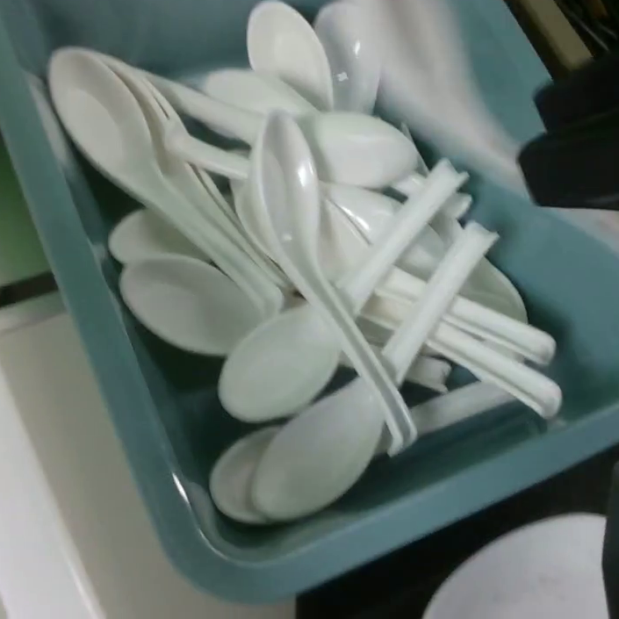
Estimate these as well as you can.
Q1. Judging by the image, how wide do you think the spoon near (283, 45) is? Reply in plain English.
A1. I'd say 31 mm.

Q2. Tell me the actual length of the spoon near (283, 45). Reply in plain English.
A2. It's about 47 mm long.

